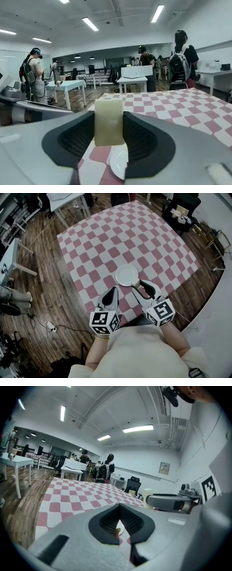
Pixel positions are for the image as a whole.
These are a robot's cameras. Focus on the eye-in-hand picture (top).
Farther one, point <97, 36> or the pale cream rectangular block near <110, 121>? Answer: Probably point <97, 36>.
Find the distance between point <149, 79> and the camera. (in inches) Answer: I'd estimate 85.0 in.
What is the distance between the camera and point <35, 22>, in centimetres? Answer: The depth is 251.5 cm.
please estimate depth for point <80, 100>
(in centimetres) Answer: Its depth is about 295.4 cm.
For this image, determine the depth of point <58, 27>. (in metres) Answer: 3.565 m.
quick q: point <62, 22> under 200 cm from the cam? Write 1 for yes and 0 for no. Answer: 0
